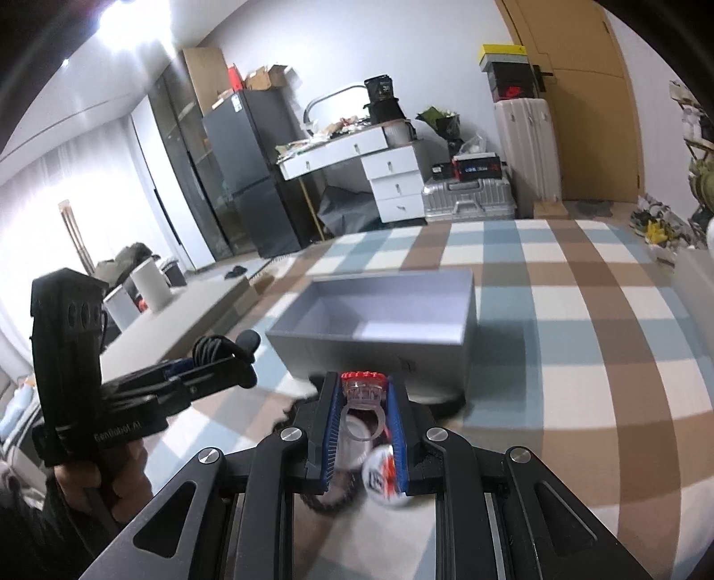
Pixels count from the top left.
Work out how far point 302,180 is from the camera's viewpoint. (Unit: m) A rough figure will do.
1.82
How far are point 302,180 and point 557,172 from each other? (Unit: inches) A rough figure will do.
66
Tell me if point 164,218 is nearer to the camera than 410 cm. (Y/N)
Y
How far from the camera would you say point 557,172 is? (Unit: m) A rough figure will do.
1.08
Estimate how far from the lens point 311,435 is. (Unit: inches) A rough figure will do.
3
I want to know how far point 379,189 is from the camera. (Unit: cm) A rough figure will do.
161
